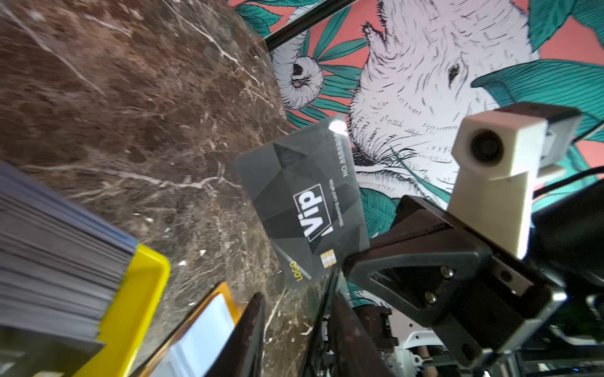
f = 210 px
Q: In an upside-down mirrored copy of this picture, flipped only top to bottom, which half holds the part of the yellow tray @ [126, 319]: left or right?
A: Left.
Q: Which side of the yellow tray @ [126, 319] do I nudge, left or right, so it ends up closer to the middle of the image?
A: Left.
